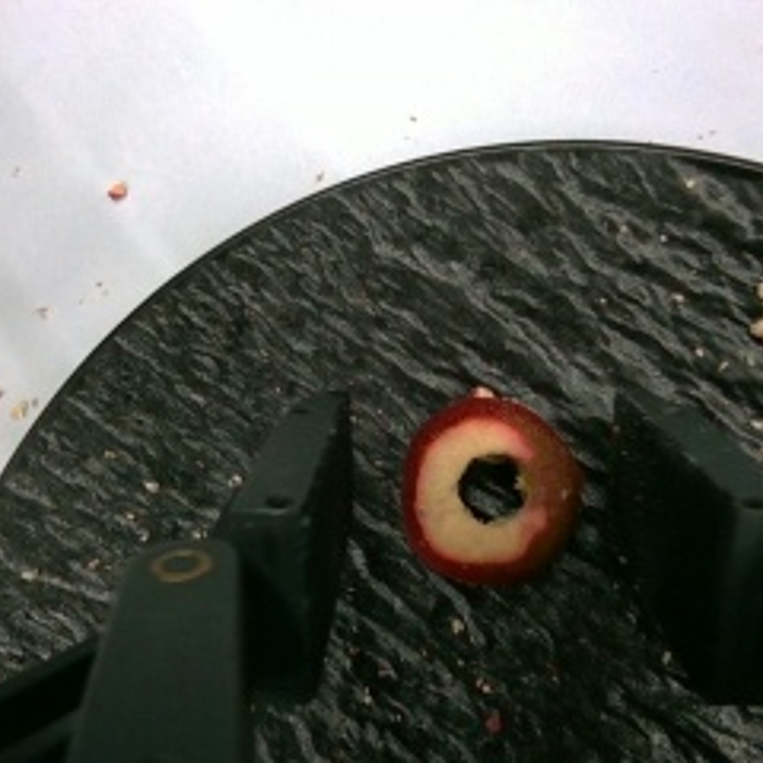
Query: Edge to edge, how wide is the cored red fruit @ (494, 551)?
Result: Approx. 1.0 inches.
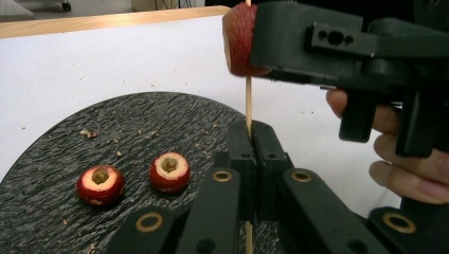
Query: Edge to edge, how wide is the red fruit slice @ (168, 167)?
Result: Approx. 1.1 inches.
